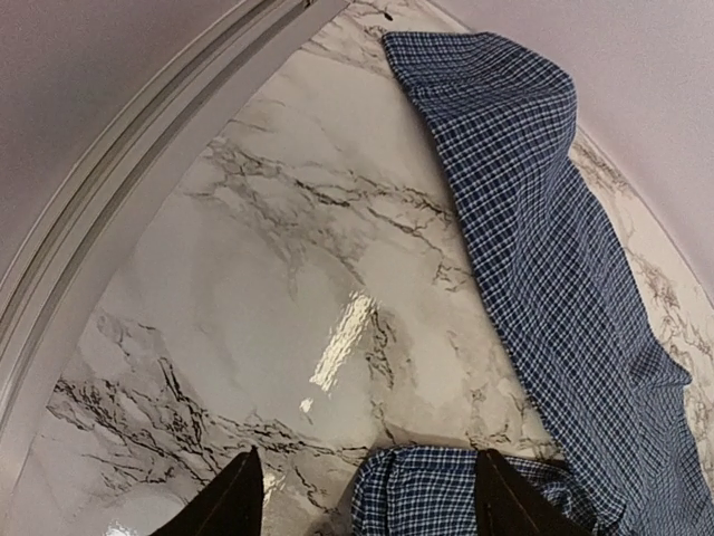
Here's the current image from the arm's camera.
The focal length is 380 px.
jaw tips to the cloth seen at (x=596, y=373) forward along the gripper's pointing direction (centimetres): 11.0
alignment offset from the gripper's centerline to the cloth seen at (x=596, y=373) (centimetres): right: 15.9 / down: 6.6
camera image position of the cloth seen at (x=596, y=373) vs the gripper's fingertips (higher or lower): higher
